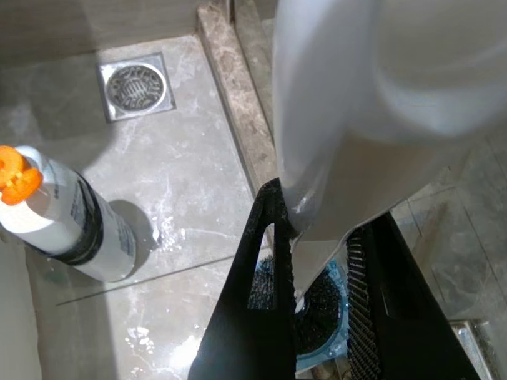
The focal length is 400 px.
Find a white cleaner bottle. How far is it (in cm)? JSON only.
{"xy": [49, 209], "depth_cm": 30.3}
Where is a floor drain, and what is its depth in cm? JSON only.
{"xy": [135, 88], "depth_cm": 60.0}
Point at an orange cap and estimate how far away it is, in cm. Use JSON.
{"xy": [5, 173], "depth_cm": 27.4}
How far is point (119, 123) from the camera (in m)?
0.580
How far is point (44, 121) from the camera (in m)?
0.568
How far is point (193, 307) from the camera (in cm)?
51.4
